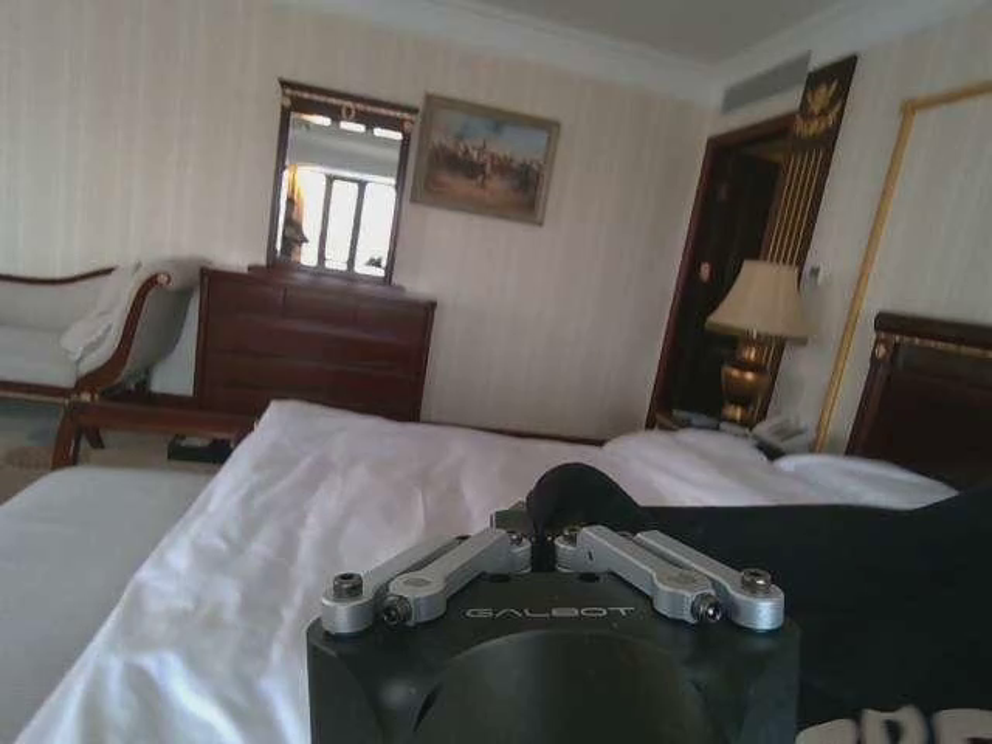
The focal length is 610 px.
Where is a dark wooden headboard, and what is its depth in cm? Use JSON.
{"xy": [924, 411], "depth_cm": 205.6}
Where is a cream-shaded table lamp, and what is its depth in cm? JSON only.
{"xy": [760, 310], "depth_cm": 257.6}
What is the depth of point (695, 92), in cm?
369.7
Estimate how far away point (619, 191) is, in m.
3.74
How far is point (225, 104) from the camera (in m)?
3.22
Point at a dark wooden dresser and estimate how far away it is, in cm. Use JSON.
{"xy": [332, 341], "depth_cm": 313.9}
